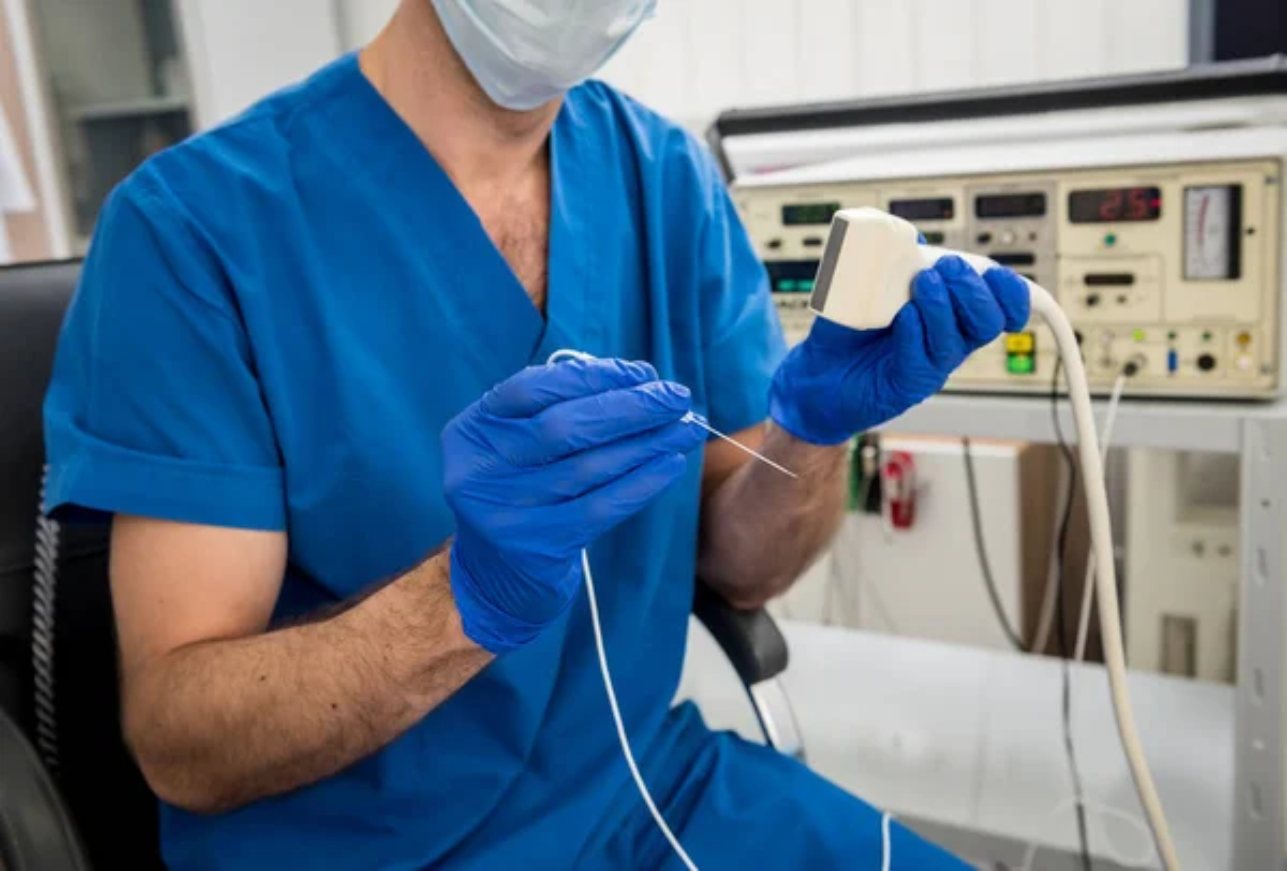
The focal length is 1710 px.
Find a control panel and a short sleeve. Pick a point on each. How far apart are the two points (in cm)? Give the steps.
Control panel: pixel (1090, 258), depth ≈ 151.1 cm
Short sleeve: pixel (157, 382), depth ≈ 112.1 cm
Gap in the image plane ≈ 72.5 cm
Depth gap = 151.1 - 112.1 = 39.0 cm
Distance = √(gap in the image plane² + depth gap²) = √(72.5² + 39.0²) = 82.3 cm
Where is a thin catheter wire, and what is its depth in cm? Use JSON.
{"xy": [687, 417], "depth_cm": 101.8}
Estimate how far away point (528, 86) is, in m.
1.20
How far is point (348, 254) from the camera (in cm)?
120.3
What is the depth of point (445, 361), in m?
1.21
